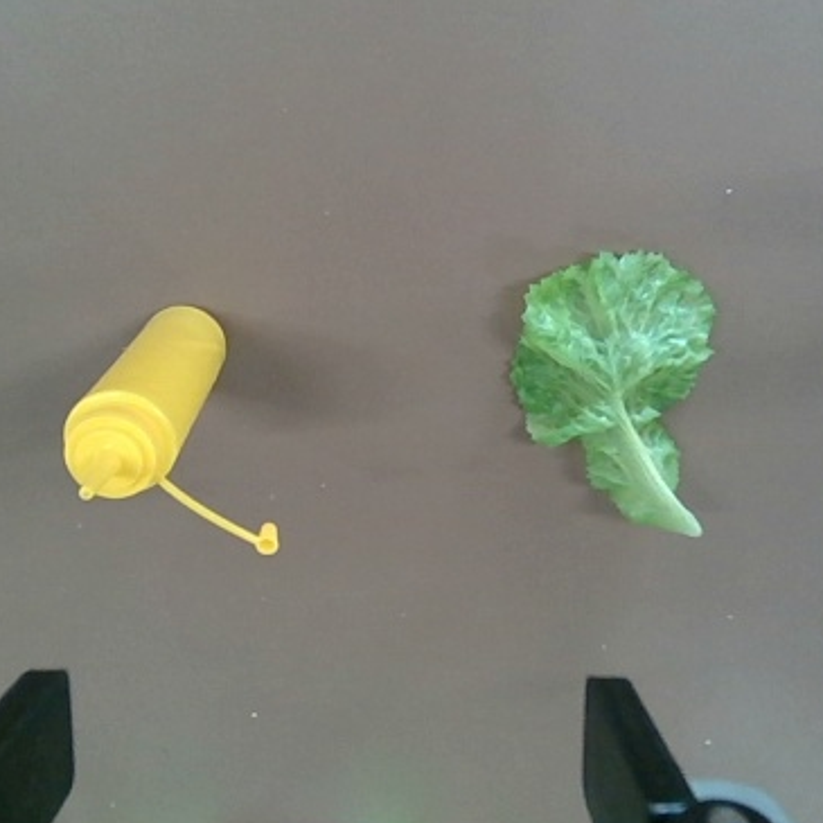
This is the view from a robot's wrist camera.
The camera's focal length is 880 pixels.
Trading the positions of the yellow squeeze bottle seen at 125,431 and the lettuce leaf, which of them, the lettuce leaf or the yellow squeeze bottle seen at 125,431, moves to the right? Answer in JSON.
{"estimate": "the yellow squeeze bottle"}
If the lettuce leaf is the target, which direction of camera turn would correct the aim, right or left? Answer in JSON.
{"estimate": "right"}
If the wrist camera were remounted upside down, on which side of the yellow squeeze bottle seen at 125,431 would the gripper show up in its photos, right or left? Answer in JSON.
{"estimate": "left"}
